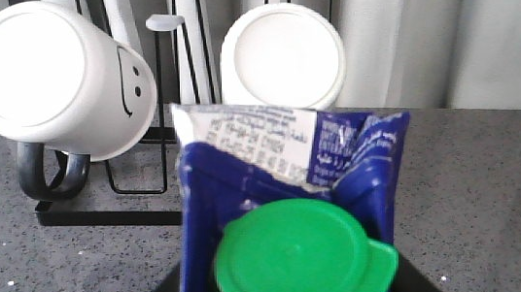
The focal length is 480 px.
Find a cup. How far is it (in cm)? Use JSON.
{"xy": [73, 90], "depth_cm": 26.7}
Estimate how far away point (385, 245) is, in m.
0.090
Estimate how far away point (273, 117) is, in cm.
10.3
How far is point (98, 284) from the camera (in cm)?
32.4
